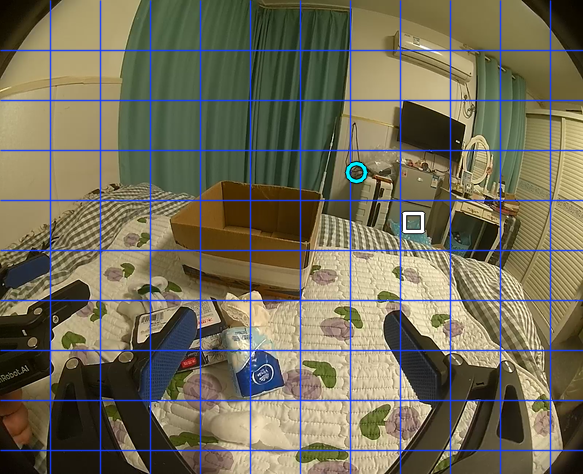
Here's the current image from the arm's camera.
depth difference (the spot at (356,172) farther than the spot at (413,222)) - 0.42 meters.
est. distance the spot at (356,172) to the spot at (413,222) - 0.68 meters.
